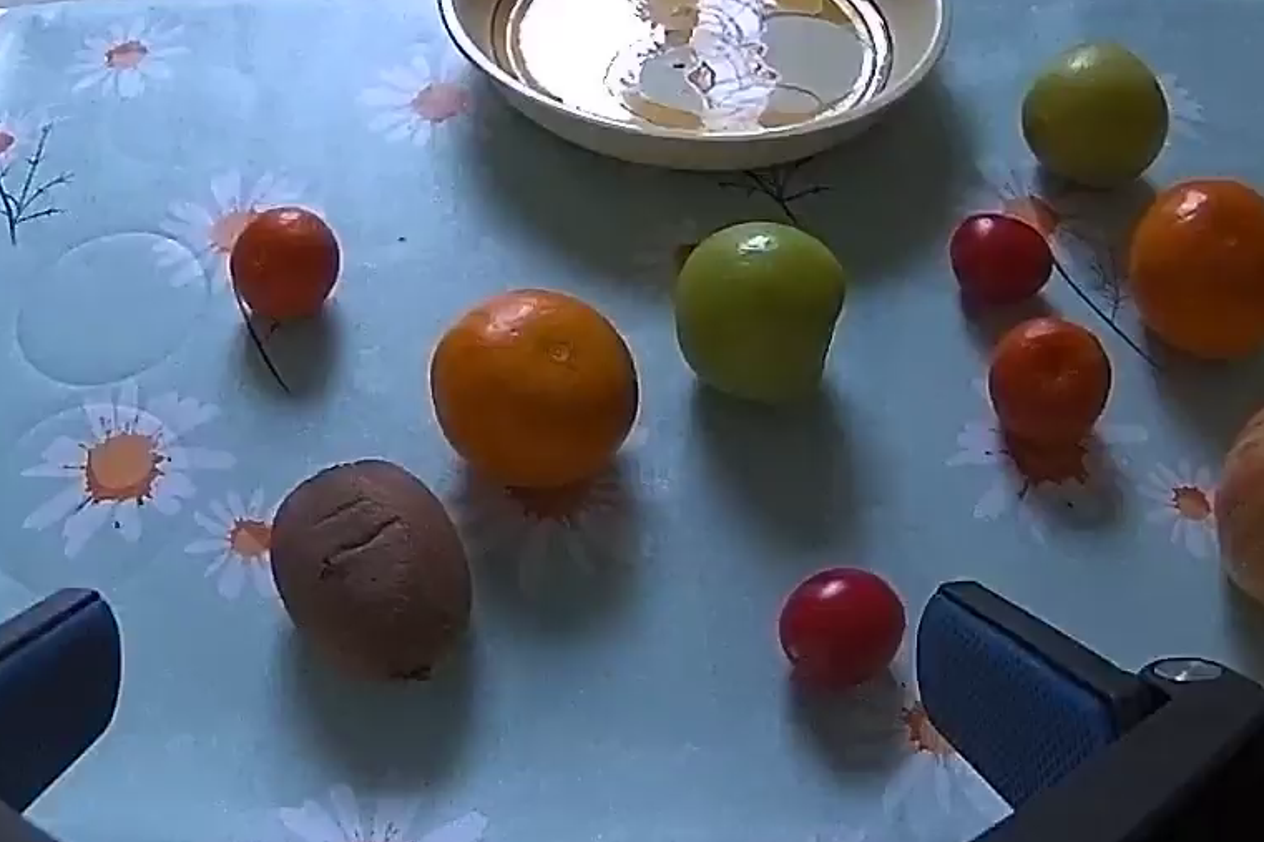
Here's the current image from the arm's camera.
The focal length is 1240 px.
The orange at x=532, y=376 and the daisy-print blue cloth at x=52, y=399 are 16.8 centimeters apart.
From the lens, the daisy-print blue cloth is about 39.1 centimeters away.
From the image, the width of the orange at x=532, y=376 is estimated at 5.7 centimeters.
